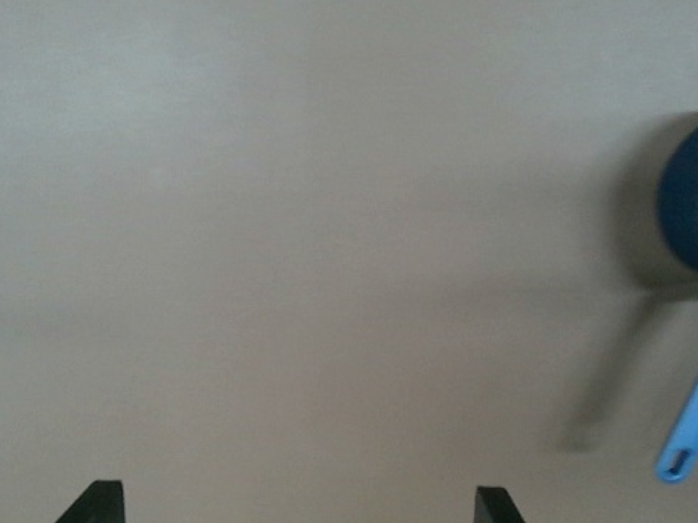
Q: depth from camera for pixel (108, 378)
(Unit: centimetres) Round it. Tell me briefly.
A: 60 centimetres.
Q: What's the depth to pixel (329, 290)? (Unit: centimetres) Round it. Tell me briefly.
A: About 58 centimetres.
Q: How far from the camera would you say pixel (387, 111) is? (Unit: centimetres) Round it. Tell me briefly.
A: I'd say 54 centimetres.
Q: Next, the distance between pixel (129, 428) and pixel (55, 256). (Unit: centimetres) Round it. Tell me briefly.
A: My estimate is 19 centimetres.
